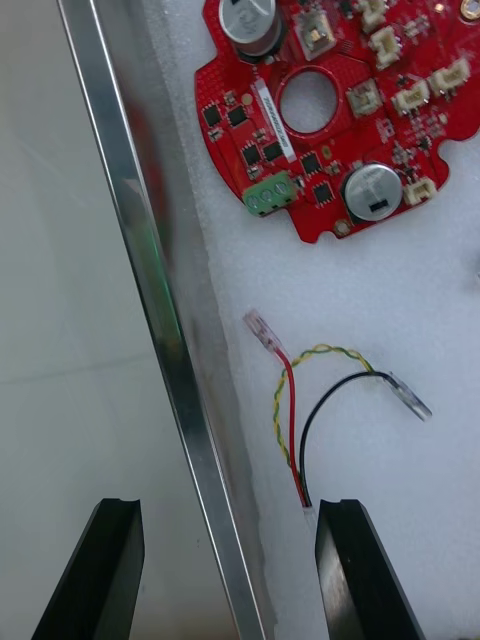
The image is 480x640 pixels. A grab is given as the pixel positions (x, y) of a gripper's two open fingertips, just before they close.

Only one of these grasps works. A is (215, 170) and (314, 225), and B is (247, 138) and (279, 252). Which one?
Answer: B

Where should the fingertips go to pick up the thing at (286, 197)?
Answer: [[253, 148], [291, 238]]

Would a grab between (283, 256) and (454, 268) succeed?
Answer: No

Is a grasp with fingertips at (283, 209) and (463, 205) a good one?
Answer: Yes

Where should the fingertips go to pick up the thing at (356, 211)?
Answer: [[325, 231], [419, 142]]

